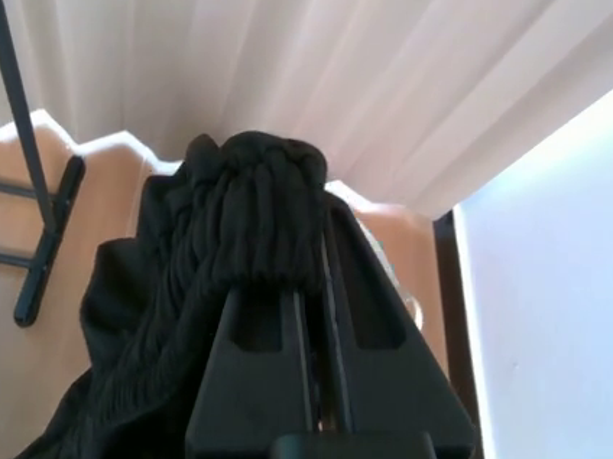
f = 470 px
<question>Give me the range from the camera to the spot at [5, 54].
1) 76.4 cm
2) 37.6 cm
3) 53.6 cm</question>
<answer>3) 53.6 cm</answer>
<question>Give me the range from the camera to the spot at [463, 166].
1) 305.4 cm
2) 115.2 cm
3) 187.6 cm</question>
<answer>2) 115.2 cm</answer>
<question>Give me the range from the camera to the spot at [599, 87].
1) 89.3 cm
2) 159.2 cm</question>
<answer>1) 89.3 cm</answer>
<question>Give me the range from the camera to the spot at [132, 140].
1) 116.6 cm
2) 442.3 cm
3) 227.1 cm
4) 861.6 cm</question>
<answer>1) 116.6 cm</answer>
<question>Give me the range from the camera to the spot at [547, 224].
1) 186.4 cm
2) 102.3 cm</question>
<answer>2) 102.3 cm</answer>
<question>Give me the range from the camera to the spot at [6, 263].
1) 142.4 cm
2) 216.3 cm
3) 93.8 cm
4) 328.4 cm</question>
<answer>3) 93.8 cm</answer>
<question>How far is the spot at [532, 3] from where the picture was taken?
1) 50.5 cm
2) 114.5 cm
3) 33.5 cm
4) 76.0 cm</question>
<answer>4) 76.0 cm</answer>
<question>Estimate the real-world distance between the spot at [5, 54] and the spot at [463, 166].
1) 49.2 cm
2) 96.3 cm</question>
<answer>2) 96.3 cm</answer>
